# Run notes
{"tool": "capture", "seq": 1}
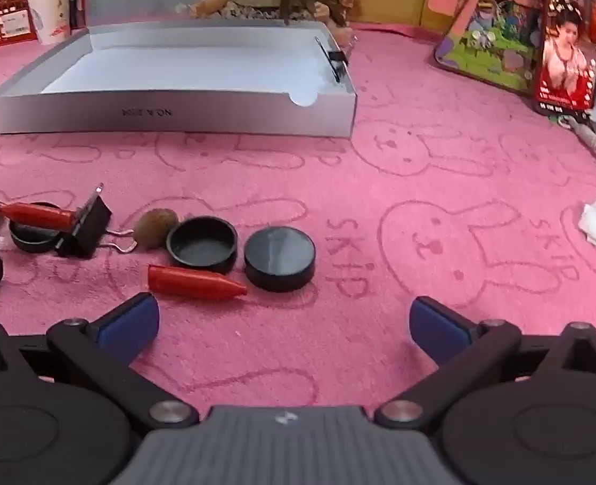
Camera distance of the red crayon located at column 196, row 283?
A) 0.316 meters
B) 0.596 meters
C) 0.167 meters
C
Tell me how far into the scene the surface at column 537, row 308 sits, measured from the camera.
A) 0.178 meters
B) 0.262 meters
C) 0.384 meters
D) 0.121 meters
A
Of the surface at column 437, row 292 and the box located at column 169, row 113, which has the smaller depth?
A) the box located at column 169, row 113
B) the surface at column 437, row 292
B
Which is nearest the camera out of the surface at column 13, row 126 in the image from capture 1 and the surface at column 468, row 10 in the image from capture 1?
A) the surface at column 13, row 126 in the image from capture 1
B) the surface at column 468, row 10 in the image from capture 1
A
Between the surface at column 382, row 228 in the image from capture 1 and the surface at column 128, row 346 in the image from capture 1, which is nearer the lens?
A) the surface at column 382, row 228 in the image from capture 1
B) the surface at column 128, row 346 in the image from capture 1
B
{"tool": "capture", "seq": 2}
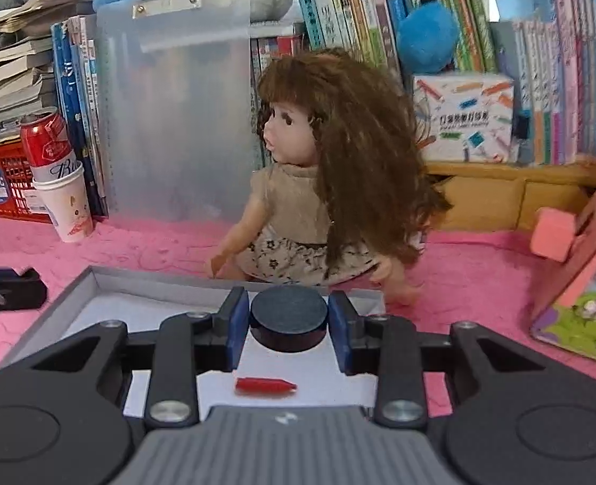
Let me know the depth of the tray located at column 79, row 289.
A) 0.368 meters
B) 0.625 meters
A
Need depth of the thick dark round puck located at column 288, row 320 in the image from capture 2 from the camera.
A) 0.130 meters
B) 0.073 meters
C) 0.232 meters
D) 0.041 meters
A
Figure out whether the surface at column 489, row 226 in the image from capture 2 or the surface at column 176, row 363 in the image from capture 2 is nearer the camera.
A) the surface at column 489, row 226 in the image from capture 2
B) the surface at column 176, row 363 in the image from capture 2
B
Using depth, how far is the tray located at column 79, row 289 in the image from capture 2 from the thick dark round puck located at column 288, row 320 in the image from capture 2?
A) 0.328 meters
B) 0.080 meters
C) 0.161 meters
A
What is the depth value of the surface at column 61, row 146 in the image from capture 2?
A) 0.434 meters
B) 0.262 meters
A
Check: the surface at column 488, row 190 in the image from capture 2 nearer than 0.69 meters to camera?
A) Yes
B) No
A
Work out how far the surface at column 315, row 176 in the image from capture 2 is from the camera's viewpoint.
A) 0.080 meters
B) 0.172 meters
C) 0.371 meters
C
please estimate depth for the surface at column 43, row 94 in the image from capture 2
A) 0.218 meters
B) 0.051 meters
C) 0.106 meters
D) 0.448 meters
D
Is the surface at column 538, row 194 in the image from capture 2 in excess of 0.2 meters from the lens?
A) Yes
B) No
A
